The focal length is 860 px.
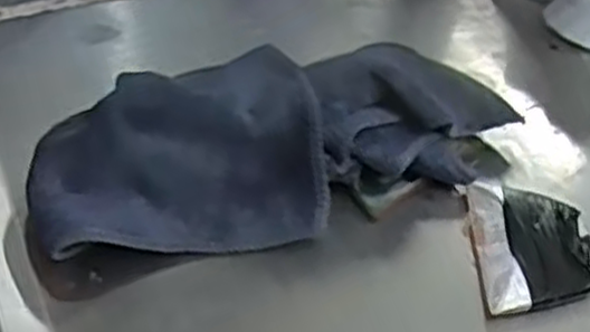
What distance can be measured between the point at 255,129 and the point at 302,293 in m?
0.089

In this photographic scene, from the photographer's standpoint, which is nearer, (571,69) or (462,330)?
(462,330)

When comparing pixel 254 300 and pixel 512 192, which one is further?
pixel 512 192

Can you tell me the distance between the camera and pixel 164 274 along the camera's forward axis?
420mm

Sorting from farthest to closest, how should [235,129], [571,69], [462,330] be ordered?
[571,69] > [235,129] > [462,330]

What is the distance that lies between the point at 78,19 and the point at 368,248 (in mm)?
271

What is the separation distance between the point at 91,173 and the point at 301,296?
121mm

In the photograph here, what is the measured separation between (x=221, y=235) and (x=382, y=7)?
0.892 feet

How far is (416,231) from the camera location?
0.445 metres

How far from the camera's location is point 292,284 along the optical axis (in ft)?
1.353

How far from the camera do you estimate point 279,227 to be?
432 millimetres

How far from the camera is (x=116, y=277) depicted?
1.367 ft

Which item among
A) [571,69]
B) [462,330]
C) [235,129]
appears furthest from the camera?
[571,69]

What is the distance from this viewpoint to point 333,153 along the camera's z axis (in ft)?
1.412

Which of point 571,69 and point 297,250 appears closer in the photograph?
point 297,250

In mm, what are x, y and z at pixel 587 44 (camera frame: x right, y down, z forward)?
(197, -82, 573)

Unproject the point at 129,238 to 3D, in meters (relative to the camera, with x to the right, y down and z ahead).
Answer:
(-0.080, 0.035, 0.419)

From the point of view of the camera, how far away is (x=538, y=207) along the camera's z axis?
44.7 centimetres

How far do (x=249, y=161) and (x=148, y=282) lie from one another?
0.257ft

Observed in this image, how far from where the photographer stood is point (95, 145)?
436 mm

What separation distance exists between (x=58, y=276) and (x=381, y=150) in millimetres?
172

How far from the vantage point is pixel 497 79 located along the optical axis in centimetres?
54.9

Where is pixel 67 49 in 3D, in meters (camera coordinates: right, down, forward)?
(-0.145, -0.074, 0.557)
